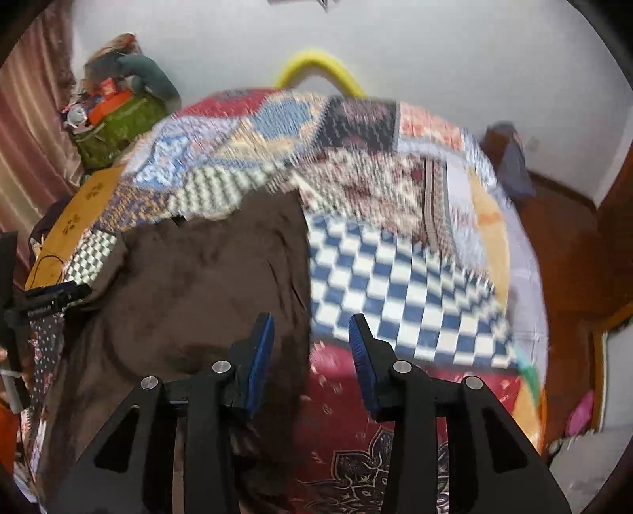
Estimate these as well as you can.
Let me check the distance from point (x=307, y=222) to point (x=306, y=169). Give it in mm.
A straight line from point (x=307, y=222) to point (x=306, y=169) would be 136 millimetres long.
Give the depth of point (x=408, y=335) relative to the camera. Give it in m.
Point (x=408, y=335) has a depth from the camera of 0.153 metres.
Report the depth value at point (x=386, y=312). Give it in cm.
Seen from the camera, point (x=386, y=312) lies at a depth of 16.5 centimetres.
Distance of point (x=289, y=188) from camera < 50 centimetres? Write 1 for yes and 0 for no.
1
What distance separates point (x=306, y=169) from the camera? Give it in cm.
The distance from the camera to point (x=306, y=169) is 31.4 centimetres.
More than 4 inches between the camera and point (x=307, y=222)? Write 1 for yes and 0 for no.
1
